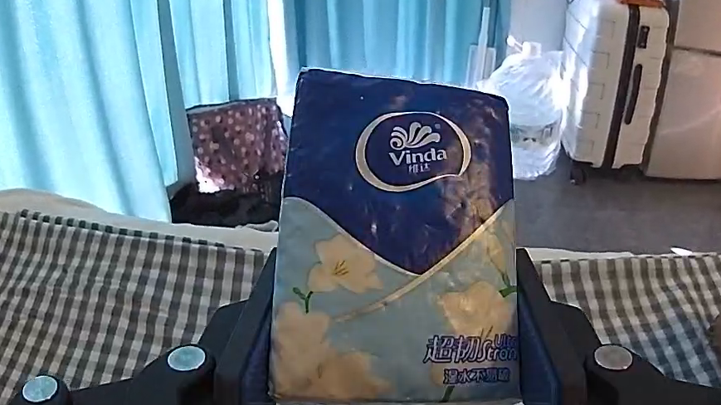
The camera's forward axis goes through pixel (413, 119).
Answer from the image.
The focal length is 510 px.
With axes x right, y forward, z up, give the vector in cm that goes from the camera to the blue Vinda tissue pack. (0.0, 9.3, -3.0)
